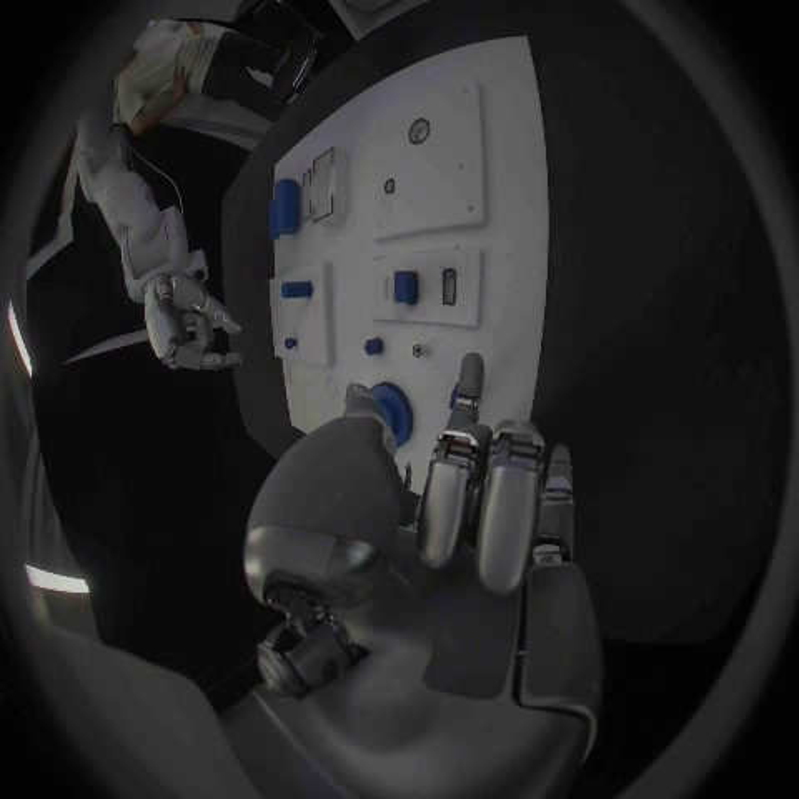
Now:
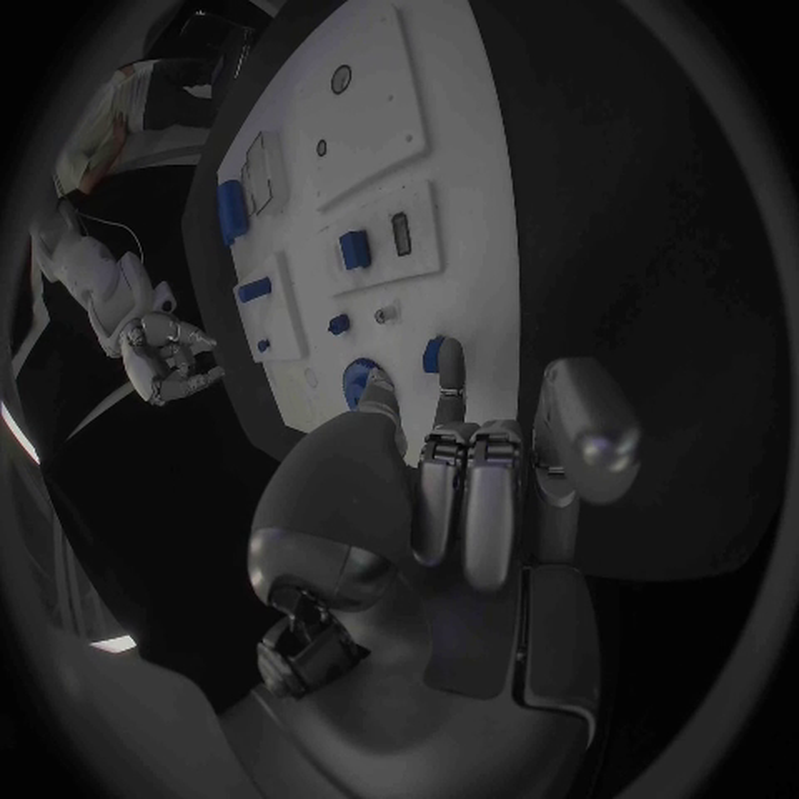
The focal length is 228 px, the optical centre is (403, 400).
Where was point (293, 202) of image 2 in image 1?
[350, 223]
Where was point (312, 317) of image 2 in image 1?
[344, 332]
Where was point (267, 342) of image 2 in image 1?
[294, 341]
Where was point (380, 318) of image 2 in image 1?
[416, 352]
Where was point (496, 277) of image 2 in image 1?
[522, 344]
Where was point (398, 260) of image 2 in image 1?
[442, 307]
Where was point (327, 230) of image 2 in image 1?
[379, 260]
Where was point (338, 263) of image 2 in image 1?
[385, 293]
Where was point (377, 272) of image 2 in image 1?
[420, 311]
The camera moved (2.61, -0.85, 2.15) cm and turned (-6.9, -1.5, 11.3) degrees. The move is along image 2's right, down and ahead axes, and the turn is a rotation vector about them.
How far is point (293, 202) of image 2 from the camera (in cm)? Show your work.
Match in image 1: (350, 223)
Lens distortion: too large to triangulate
Depth by eye ≈ 18.4 cm
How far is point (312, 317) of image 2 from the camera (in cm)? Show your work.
Match in image 1: (344, 332)
Lens distortion: too large to triangulate
Depth by eye ≈ 24.0 cm
